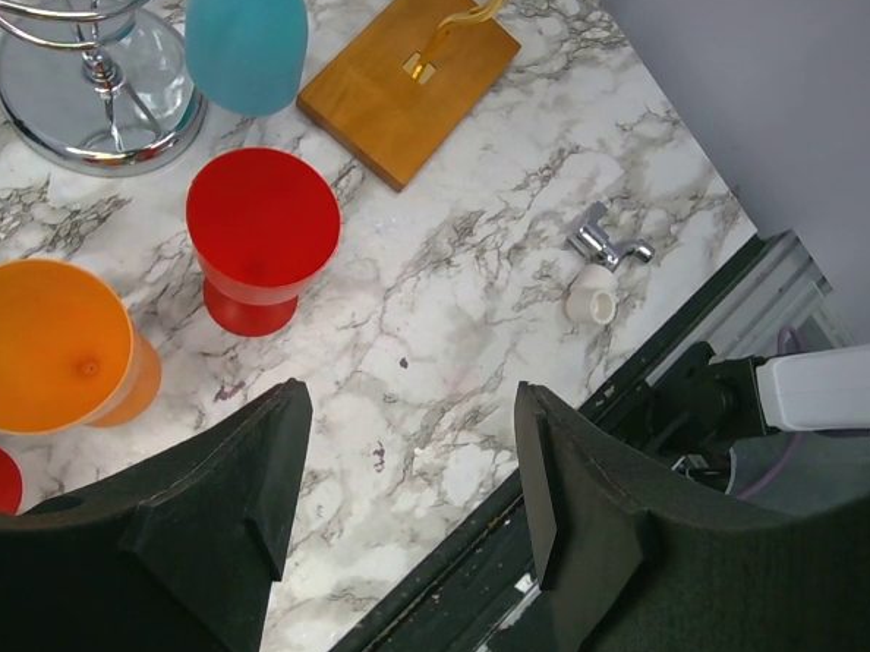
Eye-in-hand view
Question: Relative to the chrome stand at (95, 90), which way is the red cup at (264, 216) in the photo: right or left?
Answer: Right

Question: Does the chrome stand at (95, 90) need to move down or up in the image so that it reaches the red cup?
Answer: Down

